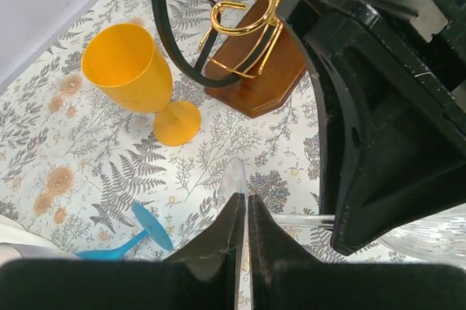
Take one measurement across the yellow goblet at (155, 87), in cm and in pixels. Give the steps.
True size ≈ 18.0 cm
Edge pixels: (96, 36), (200, 126)
Size in pixels = √((200 − 96)² + (126 − 36)²) = 138 px
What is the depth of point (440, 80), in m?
0.111
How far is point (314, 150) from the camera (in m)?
0.449
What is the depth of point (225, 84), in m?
0.443
